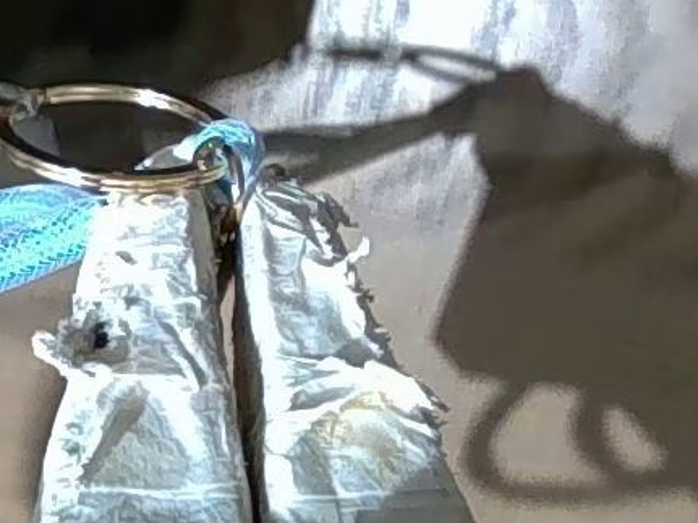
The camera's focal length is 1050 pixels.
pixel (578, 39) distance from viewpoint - 28 cm.
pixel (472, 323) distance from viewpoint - 30 cm.
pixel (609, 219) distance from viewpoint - 29 cm.
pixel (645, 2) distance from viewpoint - 27 cm.
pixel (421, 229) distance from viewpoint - 30 cm.
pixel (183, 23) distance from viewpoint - 29 cm.
